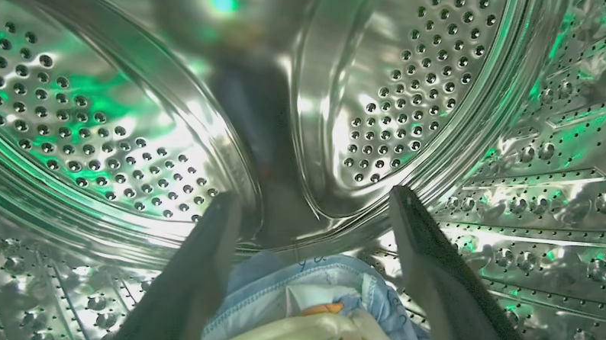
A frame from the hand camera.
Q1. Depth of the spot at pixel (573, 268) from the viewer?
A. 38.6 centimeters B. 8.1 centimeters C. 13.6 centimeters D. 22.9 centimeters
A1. D

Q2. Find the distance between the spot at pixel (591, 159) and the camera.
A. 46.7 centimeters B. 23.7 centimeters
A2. B

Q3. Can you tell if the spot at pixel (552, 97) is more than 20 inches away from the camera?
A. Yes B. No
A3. B

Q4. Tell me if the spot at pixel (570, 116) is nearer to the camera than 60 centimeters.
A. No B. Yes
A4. B

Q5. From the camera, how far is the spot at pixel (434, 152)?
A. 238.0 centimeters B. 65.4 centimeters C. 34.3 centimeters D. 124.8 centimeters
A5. C

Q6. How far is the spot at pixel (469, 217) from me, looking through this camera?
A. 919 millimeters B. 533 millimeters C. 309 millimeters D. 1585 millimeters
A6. C

